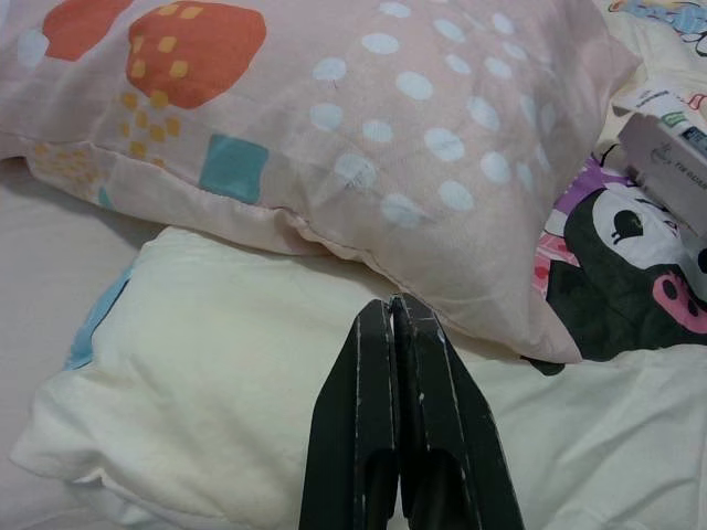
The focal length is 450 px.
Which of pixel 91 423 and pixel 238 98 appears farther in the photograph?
pixel 238 98

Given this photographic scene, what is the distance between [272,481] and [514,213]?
0.443ft

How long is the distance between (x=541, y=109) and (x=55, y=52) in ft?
0.850

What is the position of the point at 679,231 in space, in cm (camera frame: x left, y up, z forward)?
(-19.1, 1.8, 26.7)

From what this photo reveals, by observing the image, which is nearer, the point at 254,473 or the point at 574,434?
the point at 254,473

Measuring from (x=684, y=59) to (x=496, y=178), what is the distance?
45.7cm

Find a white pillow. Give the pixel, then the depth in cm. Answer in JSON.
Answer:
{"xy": [209, 399], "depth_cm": 16.4}

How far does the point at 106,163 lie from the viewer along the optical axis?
10.17 inches

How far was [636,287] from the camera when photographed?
9.77 inches

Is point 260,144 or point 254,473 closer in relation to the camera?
point 254,473

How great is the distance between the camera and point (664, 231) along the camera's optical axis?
10.58 inches

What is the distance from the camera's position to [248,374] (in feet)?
0.563

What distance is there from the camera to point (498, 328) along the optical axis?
7.04 inches

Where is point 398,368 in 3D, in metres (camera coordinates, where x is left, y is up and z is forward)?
(-0.008, -0.020, 0.084)

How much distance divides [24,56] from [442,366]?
308 mm

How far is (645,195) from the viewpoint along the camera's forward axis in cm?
29.3

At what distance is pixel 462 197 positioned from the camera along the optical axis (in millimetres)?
175

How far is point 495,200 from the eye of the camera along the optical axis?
177 mm
